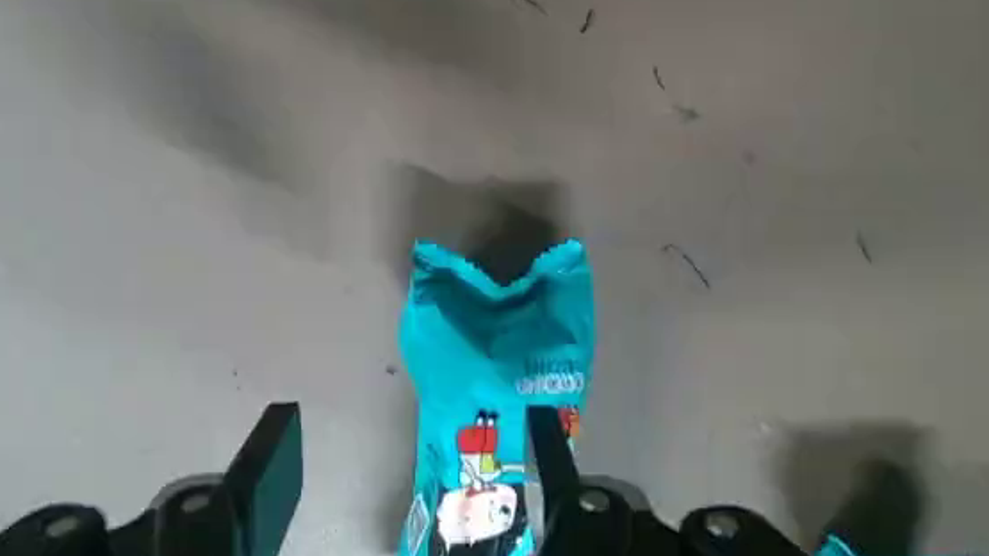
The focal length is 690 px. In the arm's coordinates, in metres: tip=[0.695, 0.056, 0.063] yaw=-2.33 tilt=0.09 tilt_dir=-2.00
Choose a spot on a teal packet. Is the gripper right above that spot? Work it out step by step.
Teal packet: at (492, 348)
Spot straight below the gripper: (412, 394)
Error right in the picture: about 0.020 m
Error up in the picture: about 0.012 m
Picture right, in the arm's axes = (cos(yaw), sin(yaw)) = (cos(-2.33), sin(-2.33)) = (-0.688, -0.725)
Picture up, in the arm's axes = (-sin(yaw), cos(yaw)) = (0.725, -0.688)
Move = error right * picture right + error up * picture up = 0.020 * (-0.688, -0.725) + 0.012 * (0.725, -0.688) = (-0.005, -0.023) m
Goal = tip + move = (0.695, 0.056) + (-0.005, -0.023) = (0.690, 0.033) m
Length of the move = sqrt((-0.005)^2 + (-0.023)^2) = 0.024 m
Lined up (within 0.02 m)? 0.024 >= 0.02, so no
